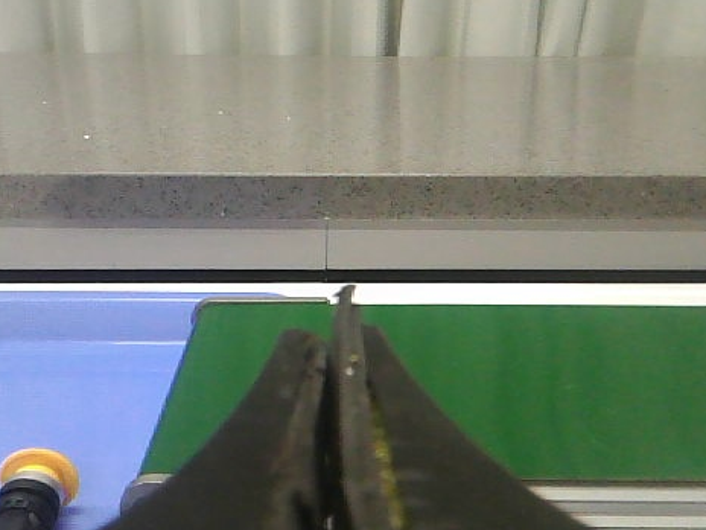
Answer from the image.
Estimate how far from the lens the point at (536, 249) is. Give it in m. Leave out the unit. 0.630
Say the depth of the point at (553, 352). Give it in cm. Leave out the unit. 40.1
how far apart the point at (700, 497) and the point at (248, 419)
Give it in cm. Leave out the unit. 27.9
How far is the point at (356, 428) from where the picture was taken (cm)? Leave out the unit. 8.8
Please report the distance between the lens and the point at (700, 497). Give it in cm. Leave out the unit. 31.2
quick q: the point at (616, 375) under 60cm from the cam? yes
